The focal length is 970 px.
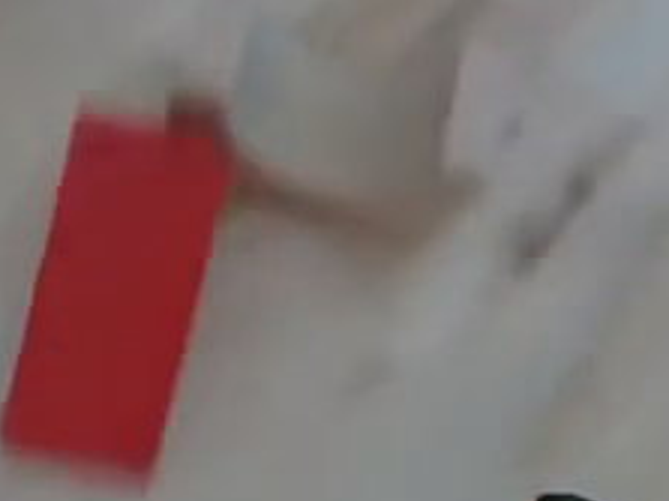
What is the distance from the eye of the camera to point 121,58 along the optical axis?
0.690 ft

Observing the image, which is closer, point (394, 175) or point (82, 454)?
point (82, 454)

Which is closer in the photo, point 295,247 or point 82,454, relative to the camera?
point 82,454

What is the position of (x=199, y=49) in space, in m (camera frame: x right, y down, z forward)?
(-0.030, -0.043, 0.216)

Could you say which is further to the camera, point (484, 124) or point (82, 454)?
point (484, 124)

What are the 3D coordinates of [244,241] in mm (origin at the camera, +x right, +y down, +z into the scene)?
(-19, -2, 203)

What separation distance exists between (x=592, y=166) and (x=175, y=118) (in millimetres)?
99

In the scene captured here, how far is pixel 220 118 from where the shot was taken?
7.70 inches

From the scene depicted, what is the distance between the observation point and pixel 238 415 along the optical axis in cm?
18.8

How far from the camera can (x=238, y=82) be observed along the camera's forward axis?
21.6cm

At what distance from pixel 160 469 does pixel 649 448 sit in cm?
10.2

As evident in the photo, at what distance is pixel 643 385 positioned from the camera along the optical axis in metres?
0.219

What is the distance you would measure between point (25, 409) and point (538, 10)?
0.153 metres

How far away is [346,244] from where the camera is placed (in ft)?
0.688

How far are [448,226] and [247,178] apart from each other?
4.4cm

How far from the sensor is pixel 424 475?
19.5 centimetres

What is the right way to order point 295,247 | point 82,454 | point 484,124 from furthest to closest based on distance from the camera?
1. point 484,124
2. point 295,247
3. point 82,454

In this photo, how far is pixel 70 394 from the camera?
0.171 meters

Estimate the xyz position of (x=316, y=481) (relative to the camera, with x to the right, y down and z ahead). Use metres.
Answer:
(-0.004, 0.045, 0.188)

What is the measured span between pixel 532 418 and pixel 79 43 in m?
0.123

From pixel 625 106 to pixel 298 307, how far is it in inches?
3.74

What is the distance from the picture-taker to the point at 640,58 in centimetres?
25.3

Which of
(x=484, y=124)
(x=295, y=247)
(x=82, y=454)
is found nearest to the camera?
(x=82, y=454)
